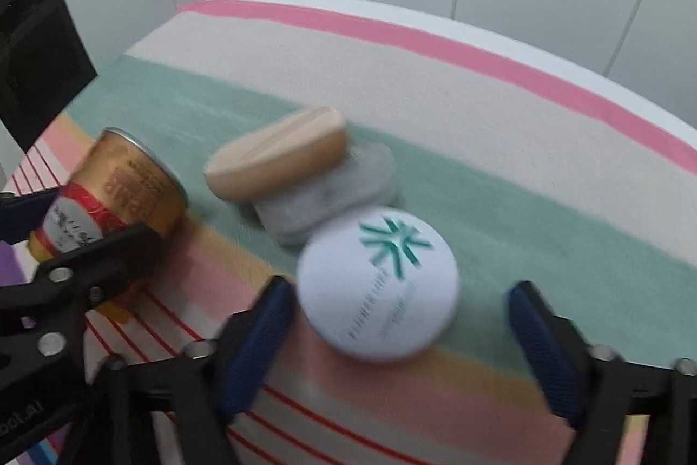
Question: Compared to 1 inch, is the white round compact wider? Format: JSON
Answer: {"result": true}

Question: What's the camera's distance to the white round compact (inches)? Roughly is fine. Format: JSON
Answer: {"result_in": 4}

Question: Can you measure the can near (121,200) to the white round compact near (379,292) (inches)? Roughly is fine. Format: JSON
Answer: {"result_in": 4}

